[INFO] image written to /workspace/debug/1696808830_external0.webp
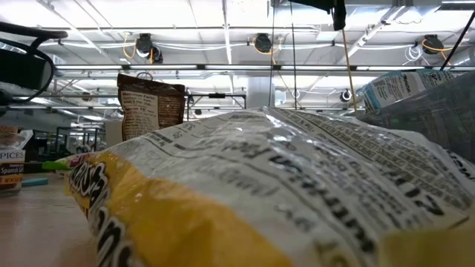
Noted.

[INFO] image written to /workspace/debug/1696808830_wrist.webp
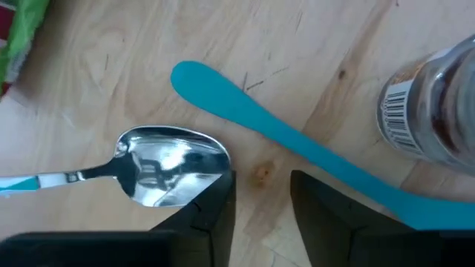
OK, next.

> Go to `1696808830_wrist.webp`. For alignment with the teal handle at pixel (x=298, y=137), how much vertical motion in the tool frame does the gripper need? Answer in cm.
up by 1.9
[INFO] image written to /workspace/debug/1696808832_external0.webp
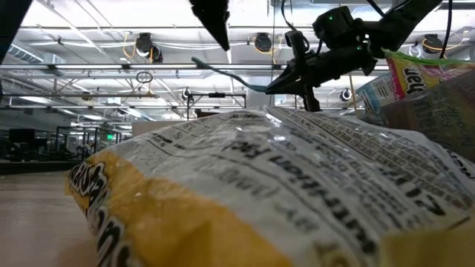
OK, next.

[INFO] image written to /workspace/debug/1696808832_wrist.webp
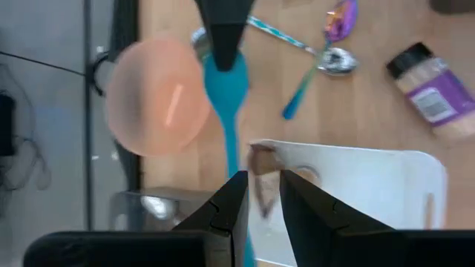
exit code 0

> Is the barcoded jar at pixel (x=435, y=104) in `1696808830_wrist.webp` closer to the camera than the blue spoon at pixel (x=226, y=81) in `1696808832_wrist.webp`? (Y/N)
Y
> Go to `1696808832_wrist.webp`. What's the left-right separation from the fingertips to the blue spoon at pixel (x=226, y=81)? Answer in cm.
left by 2.0
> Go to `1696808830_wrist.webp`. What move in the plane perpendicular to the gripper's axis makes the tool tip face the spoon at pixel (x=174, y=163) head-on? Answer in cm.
left by 4.1 / up by 0.4
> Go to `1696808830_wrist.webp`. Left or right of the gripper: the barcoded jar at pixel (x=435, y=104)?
right
